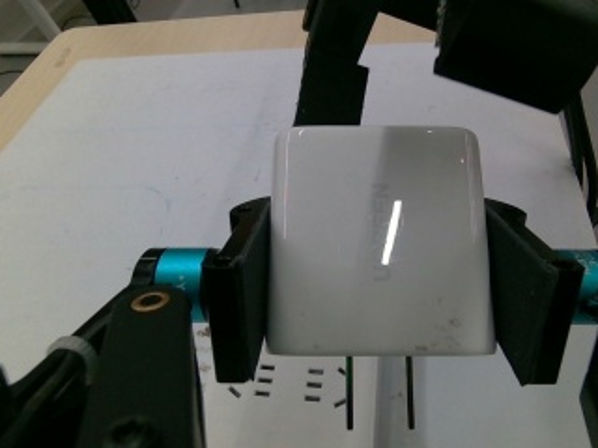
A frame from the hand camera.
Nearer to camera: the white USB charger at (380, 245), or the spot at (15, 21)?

the white USB charger at (380, 245)

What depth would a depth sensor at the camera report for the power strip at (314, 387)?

7.8in

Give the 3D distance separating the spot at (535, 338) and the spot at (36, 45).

91.5in

